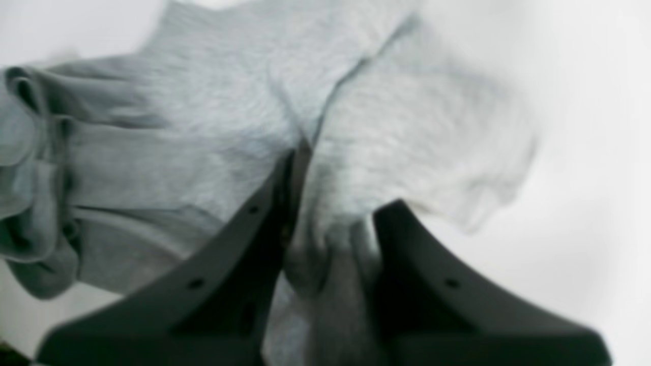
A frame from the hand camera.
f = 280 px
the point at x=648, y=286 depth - 138 mm
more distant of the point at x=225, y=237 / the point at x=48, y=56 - The point at x=48, y=56
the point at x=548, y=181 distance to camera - 149 mm
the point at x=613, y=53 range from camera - 143 mm
